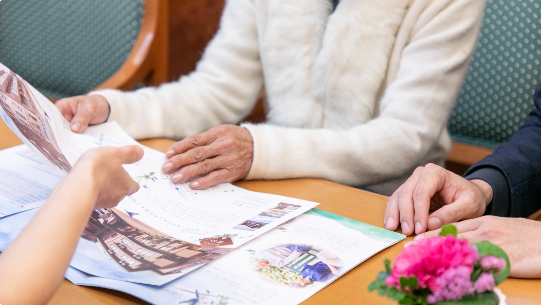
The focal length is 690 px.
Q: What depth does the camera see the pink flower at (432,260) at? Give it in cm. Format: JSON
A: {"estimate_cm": 67.7}
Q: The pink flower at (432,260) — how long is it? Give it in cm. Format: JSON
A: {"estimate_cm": 9.5}
